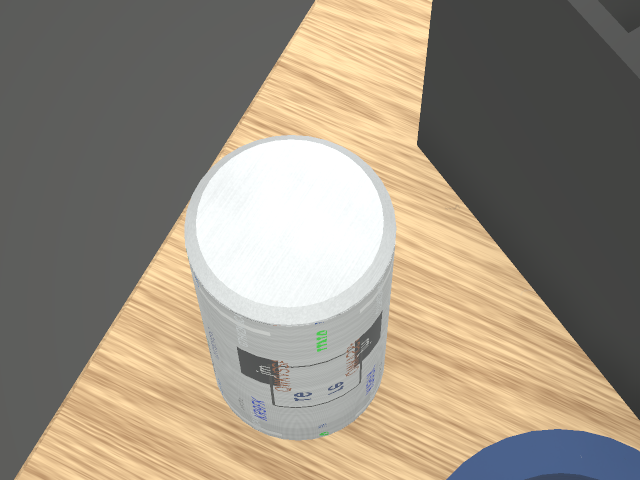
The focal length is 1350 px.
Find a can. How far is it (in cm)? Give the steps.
Location: (293, 282)
Endpoints: (200, 308), (392, 265)
Size in the image = √((392 - 200)² + (308 - 265)²) = 197 px
Real size ≈ 6.5 cm
Depth = focal length × real size / size in the image = 1350 × 6.5 / 197 = 44.5 cm
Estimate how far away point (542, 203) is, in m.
0.49
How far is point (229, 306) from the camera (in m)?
0.41
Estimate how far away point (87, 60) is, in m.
1.50
